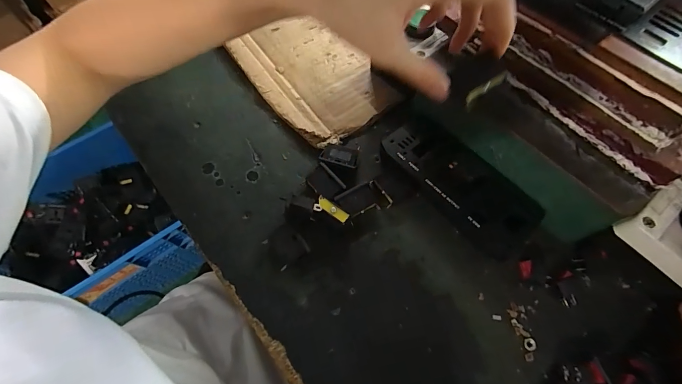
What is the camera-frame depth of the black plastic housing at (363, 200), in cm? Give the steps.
Opposite edges: (339, 207), (384, 191)
Actual size across the view ~ 4.3 cm
Size in pixels = sqrt((384 - 339)**2 + (207 - 191)**2) = 48 px
Focal length ~ 320 px
Distance from the camera = focal length * actual size / size in pixels = 320 * 4.3 / 48 = 28.7 cm
